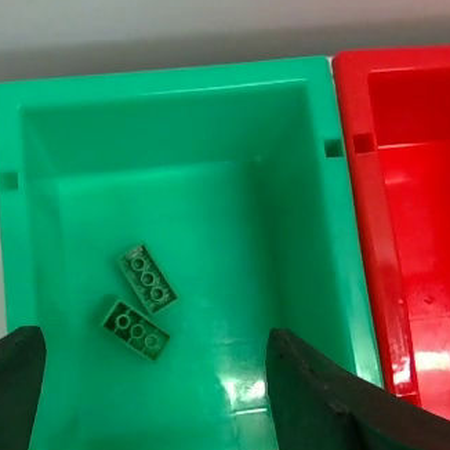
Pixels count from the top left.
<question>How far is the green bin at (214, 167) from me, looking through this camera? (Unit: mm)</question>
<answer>The distance between the lens and the green bin at (214, 167) is 257 mm.</answer>
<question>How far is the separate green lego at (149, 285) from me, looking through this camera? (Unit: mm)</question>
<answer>The distance between the lens and the separate green lego at (149, 285) is 242 mm.</answer>
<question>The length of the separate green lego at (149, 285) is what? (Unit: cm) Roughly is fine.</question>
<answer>The physical length of the separate green lego at (149, 285) comes to roughly 3 cm.</answer>
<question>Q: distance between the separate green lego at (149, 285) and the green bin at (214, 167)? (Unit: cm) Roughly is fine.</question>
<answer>The distance of the separate green lego at (149, 285) from the green bin at (214, 167) is about 6 cm.</answer>
